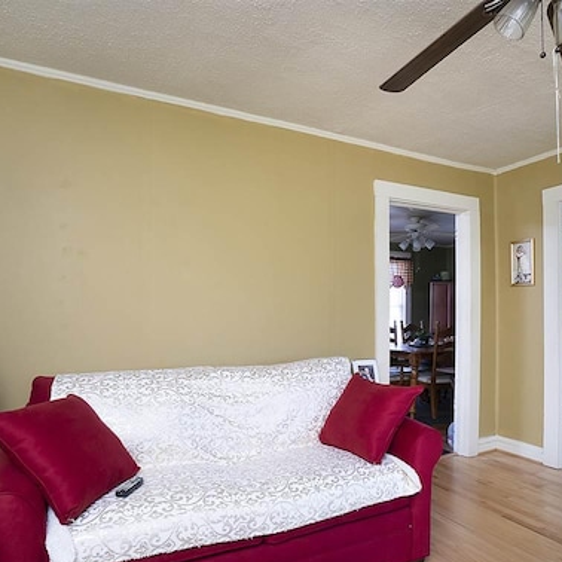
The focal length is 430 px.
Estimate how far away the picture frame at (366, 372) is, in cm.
311.1
